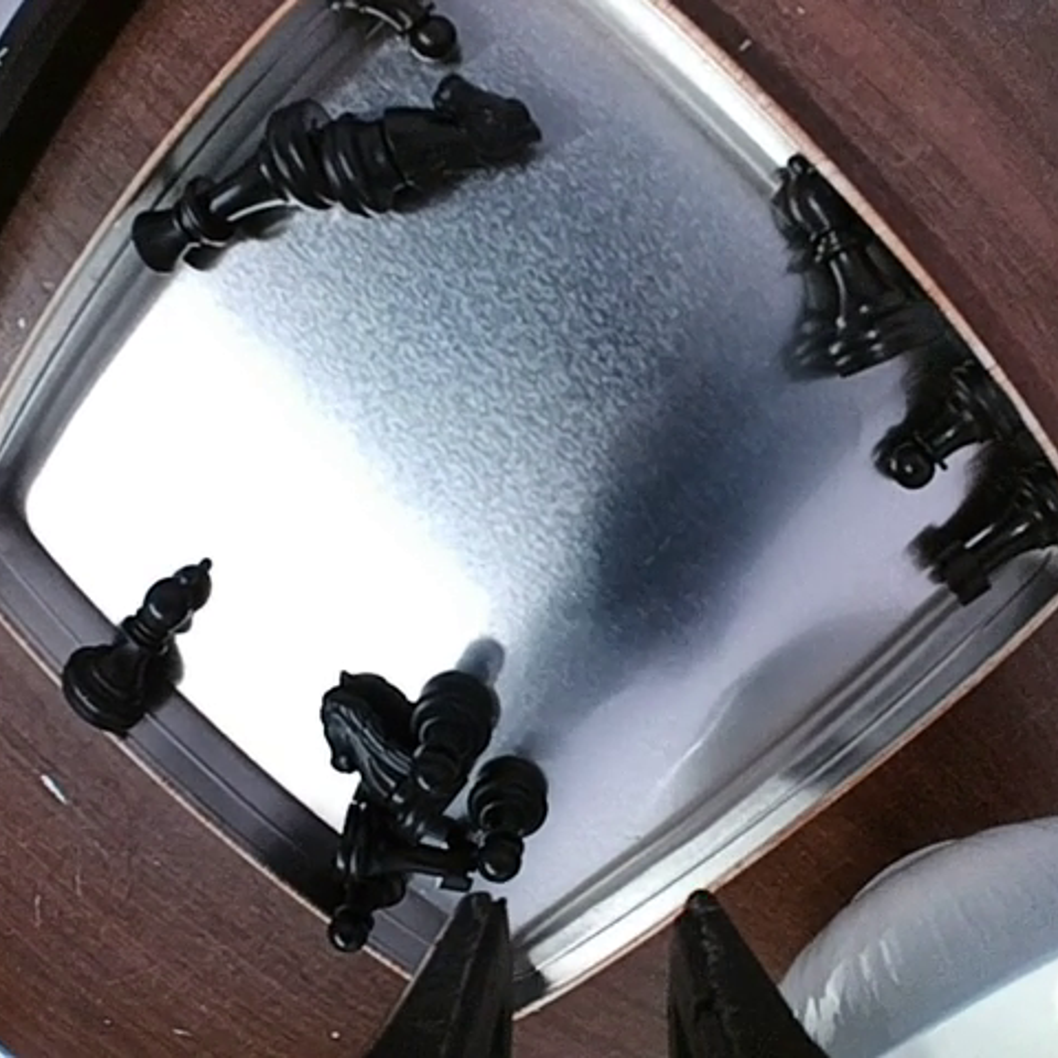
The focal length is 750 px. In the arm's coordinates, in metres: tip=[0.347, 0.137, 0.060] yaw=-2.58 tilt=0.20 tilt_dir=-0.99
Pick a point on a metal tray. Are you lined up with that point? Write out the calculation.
Metal tray: at (505, 413)
Going straight down, the gripper lands at: (589, 748)
Gap right in the image ≈ -0.013 m
Gap up in the image ≈ 0.065 m
Image right, in the arm's axes = (cos(yaw), sin(yaw)) = (cos(-2.58), sin(-2.58)) = (-0.846, -0.533)
Image up, in the arm's axes = (-sin(yaw), cos(yaw)) = (0.533, -0.846)
Move = gap right × image right + gap up × image up = -0.013 × (-0.846, -0.533) + 0.065 × (0.533, -0.846) = (0.046, -0.048) m
New position = tip + move = (0.347, 0.137) + (0.046, -0.048) = (0.393, 0.089) m
Distance to move = √(0.046² + (-0.048)²) = 0.066 m
Lined up (within 0.02 m)? 0.066 ≥ 0.02, so no
